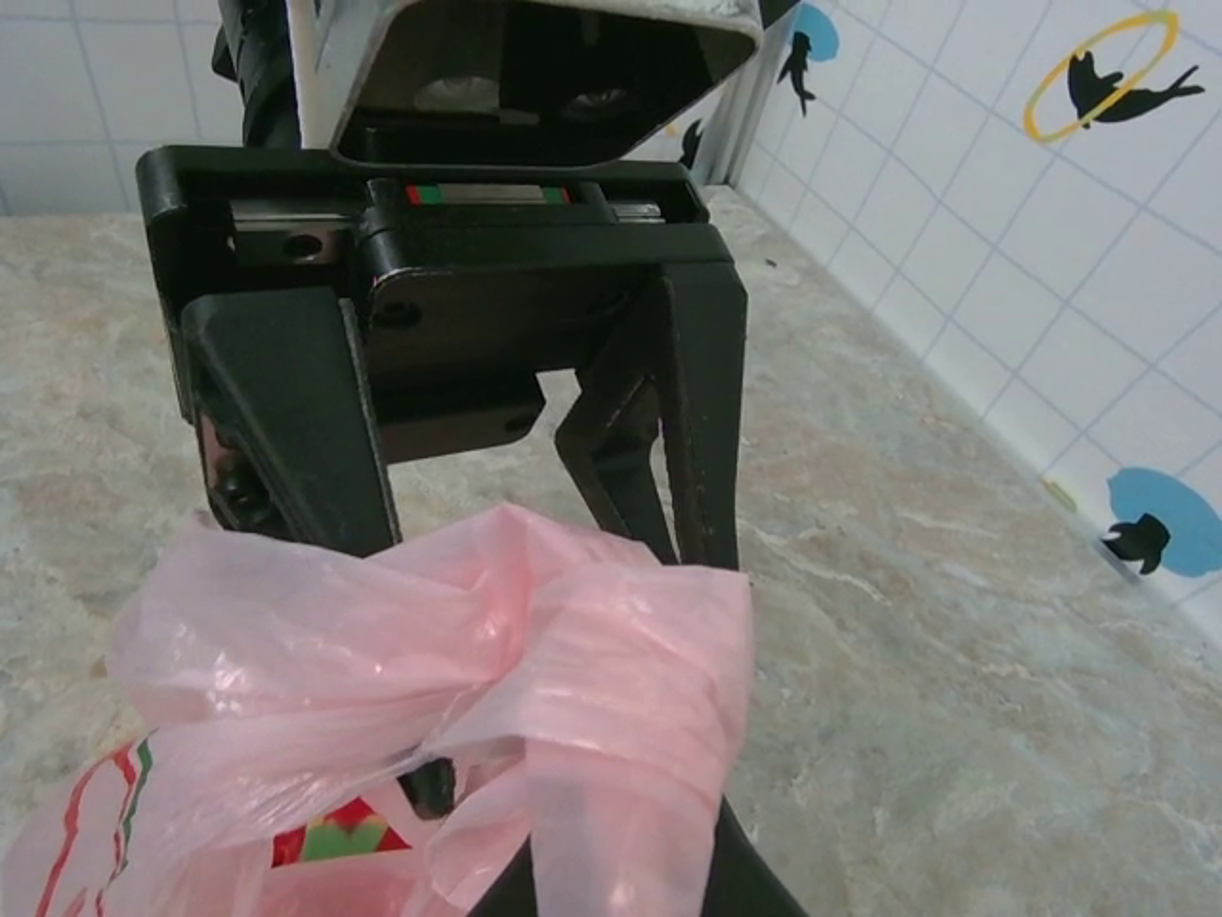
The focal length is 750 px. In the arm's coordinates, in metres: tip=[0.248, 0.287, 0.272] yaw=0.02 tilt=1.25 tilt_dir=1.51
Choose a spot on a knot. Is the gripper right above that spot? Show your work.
Knot: pixel (506, 652)
Going straight down, the gripper lands at: (634, 732)
Gap right in the image ~ -0.017 m
Gap up in the image ~ 0.008 m
Image right, in the arm's axes = (cos(yaw), sin(yaw)) = (cos(0.02), sin(0.02)) = (1.000, 0.020)
Image up, in the arm's axes = (-sin(yaw), cos(yaw)) = (-0.020, 1.000)
Move = gap right * image right + gap up * image up = -0.017 * (1.000, 0.020) + 0.008 * (-0.020, 1.000) = (-0.017, 0.008) m
New position = tip + move = (0.248, 0.287) + (-0.017, 0.008) = (0.231, 0.295) m
Length of the move = sqrt((-0.017)**2 + 0.008**2) = 0.019 m
Lined up (within 0.02 m)? 0.019 < 0.02, so yes
